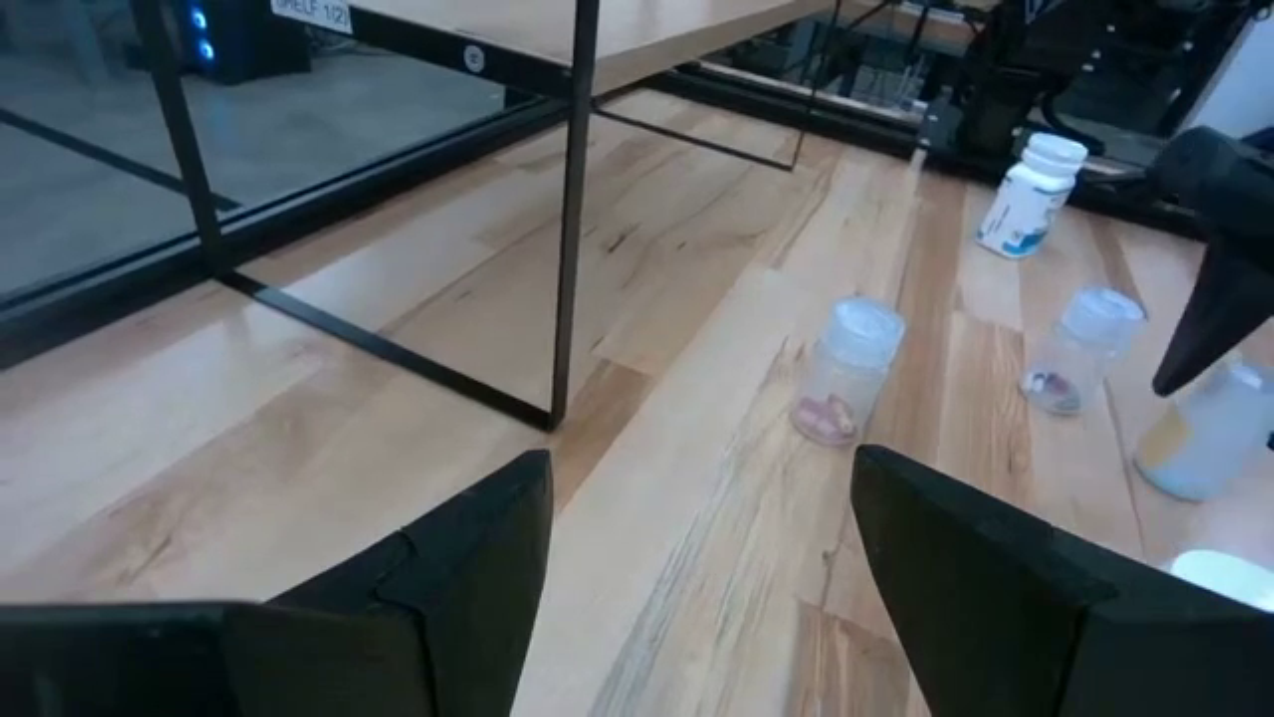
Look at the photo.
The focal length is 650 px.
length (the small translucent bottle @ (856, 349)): 67 millimetres.
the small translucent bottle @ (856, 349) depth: 268 millimetres.
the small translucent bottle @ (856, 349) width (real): 31 millimetres.
